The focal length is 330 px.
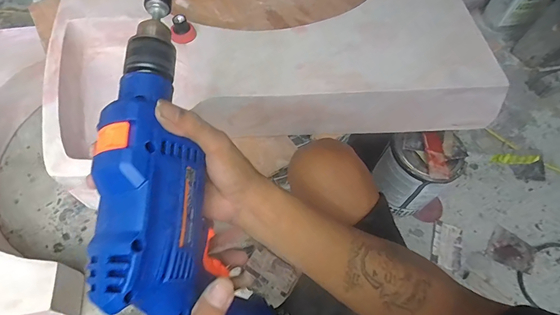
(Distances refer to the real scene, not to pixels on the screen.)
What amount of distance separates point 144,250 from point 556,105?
1.348 m

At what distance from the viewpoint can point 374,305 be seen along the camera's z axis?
0.336m

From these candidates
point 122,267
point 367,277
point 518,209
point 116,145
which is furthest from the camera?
point 518,209

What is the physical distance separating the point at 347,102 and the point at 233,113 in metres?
0.208

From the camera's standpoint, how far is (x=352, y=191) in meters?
0.396

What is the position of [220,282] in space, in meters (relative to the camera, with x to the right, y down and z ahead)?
(-0.044, 0.091, 0.246)

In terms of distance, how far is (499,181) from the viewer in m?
0.956

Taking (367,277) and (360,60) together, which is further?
(360,60)

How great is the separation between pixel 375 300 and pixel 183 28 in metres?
0.535

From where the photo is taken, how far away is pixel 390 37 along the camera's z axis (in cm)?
61.3

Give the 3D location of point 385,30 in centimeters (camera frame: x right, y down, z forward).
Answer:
(19.5, -23.6, 61.5)

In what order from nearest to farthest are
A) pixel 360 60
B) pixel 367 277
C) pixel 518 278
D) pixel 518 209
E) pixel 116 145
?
pixel 116 145, pixel 367 277, pixel 360 60, pixel 518 278, pixel 518 209

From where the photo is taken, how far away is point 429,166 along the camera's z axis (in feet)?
2.380

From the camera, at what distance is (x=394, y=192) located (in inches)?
32.47

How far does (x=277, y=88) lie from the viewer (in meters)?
0.574

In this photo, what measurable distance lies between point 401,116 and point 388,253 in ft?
1.265

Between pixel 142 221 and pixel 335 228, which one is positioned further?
pixel 335 228

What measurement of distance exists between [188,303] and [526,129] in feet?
3.822

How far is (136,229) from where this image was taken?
0.219 meters

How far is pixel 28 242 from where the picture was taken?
802mm

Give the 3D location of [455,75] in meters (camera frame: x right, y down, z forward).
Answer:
(0.297, -0.141, 0.575)

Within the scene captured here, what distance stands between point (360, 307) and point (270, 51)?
453 mm

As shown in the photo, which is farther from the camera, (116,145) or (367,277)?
(367,277)
